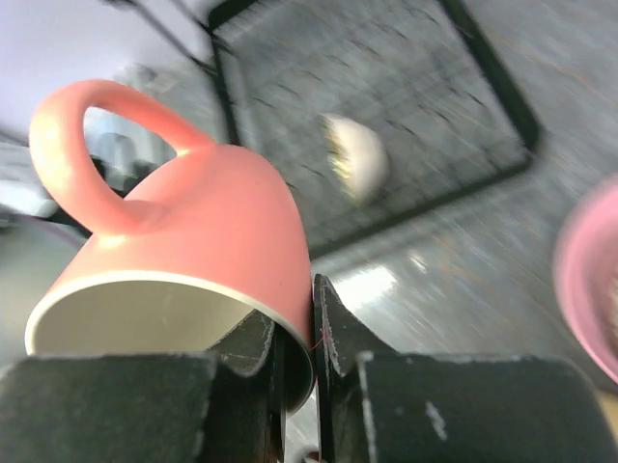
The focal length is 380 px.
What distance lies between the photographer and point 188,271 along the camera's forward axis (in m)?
0.090

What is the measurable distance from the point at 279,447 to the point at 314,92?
1.530ft

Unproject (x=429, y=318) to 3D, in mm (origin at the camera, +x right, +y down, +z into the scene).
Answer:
(116, 82, 358)

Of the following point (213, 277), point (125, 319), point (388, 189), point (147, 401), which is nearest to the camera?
point (147, 401)

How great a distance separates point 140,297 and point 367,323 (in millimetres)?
275

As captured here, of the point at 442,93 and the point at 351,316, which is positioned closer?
the point at 351,316

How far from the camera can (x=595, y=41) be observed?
0.362m

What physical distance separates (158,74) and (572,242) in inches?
25.88

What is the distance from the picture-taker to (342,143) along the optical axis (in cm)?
34.6

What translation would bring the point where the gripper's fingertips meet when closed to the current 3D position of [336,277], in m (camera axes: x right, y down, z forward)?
(0.033, 0.028, 0.259)

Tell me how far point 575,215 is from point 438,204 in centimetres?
11.7

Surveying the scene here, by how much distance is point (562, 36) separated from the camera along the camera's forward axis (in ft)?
1.233

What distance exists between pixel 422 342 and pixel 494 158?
0.194 meters

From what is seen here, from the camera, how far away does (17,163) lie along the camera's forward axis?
1.275 feet

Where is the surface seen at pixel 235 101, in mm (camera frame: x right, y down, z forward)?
(-98, -177, 511)

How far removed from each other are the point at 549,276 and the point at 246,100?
1.368ft

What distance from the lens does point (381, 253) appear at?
394 mm

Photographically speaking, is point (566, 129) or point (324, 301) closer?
point (324, 301)

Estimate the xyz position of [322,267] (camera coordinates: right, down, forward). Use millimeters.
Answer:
(16, 39, 418)

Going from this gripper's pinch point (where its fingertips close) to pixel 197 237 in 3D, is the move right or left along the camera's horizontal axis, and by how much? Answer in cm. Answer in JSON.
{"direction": "left", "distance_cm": 2.7}

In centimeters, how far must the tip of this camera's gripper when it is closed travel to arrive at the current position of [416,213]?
23.8

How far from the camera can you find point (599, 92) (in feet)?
1.143

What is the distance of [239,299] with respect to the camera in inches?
3.67

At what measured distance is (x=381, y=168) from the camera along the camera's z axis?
0.378m

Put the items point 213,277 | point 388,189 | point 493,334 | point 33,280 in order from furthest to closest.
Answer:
point 33,280
point 388,189
point 493,334
point 213,277

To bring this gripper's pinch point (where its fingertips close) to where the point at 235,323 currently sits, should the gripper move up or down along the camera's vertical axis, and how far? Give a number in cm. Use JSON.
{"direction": "down", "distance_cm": 1.9}

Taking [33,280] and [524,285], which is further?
[33,280]
